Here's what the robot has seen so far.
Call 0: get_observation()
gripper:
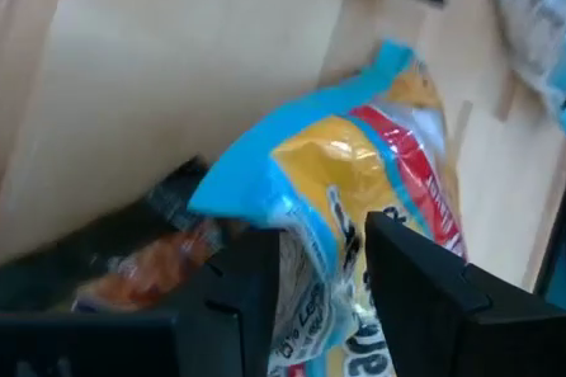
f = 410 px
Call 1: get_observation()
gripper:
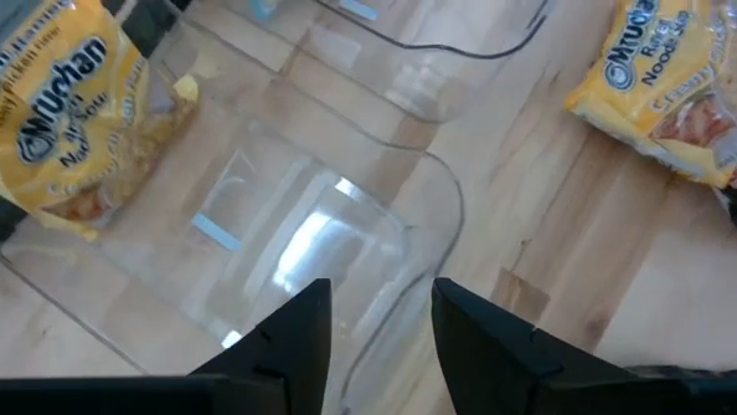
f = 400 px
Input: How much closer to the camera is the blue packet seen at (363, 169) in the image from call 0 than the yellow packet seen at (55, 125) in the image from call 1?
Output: 10.9 cm
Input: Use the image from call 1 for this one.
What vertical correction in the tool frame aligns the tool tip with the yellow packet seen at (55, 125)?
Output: Up 3.4 cm
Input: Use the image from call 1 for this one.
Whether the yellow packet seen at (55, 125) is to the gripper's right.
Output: Nope
